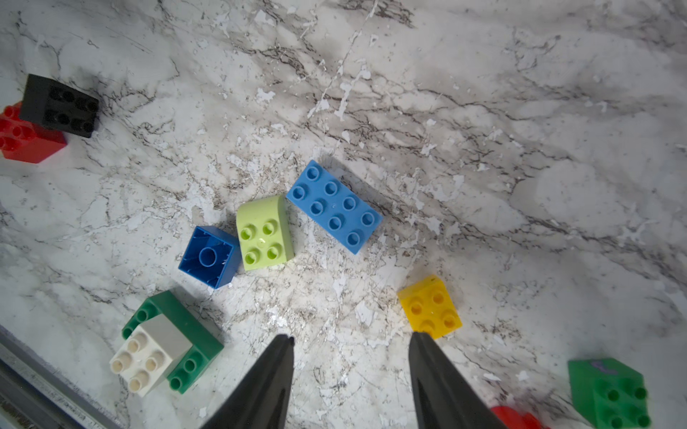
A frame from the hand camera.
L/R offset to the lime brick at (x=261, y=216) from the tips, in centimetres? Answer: 6.1cm to the left.
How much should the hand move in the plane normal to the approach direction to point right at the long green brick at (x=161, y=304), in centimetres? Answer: 13.9cm to the left and 5.0cm down.
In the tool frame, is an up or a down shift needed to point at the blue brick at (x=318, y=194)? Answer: Up.
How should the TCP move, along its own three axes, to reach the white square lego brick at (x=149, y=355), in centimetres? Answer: 12.8cm to the left, 5.9cm down and 3.7cm forward.
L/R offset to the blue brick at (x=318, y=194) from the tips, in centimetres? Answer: 2.0cm to the left.
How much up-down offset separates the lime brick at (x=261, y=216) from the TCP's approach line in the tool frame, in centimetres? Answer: 0.9cm up.
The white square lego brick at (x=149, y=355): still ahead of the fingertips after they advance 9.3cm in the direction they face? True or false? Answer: False.
